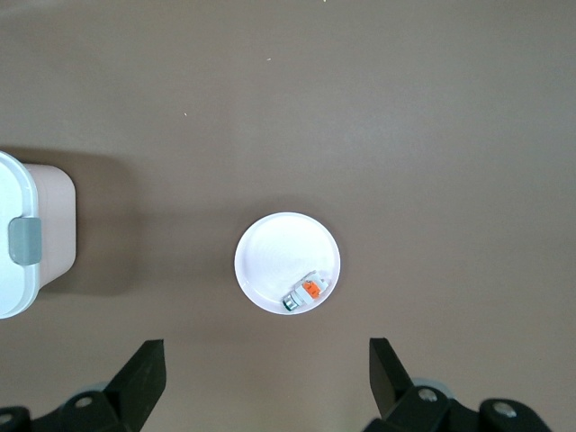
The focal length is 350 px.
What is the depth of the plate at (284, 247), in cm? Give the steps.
True size ~ 18.4 cm
Edge pixels: (235, 263), (339, 263)
Size in the image = 339 - 235 = 104 px
Depth = focal length * true size / size in the image = 350 * 18.4 / 104 = 61.9 cm
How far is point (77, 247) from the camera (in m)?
0.627
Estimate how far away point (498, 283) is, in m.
0.625
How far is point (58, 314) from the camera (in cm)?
64.7
